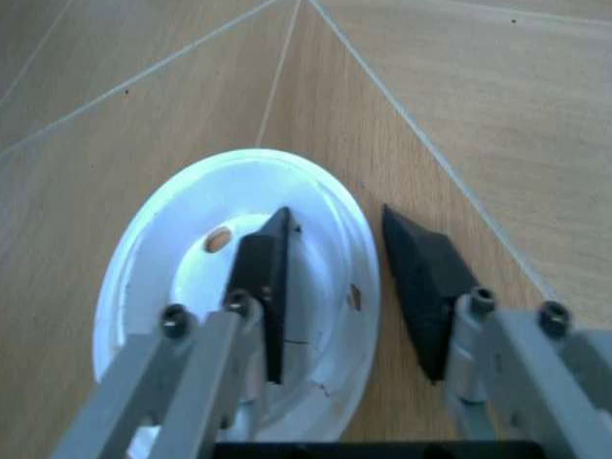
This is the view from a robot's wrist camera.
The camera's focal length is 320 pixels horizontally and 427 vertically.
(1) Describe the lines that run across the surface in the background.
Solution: Thin, straight, pale lines
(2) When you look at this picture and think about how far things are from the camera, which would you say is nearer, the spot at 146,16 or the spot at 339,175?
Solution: spot at 339,175
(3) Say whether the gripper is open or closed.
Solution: The gripper is open.
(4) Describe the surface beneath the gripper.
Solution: It is a brown, wood-look surface.
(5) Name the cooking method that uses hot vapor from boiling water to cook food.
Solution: Steaming
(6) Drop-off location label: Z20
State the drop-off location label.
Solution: The drop-off location label is Z20.
